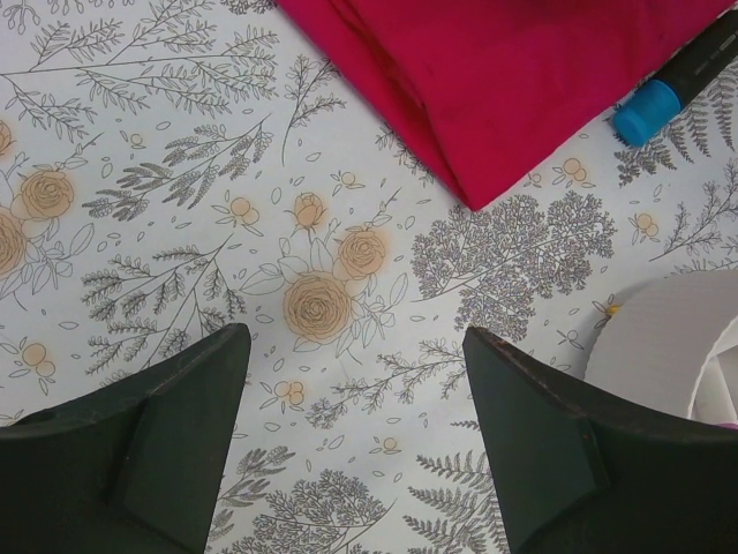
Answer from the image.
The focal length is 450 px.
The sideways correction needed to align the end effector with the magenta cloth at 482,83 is 2.7 inches to the right.
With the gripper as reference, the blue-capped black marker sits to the right.
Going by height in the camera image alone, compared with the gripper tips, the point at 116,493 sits lower.
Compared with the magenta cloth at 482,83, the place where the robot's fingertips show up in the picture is lower.
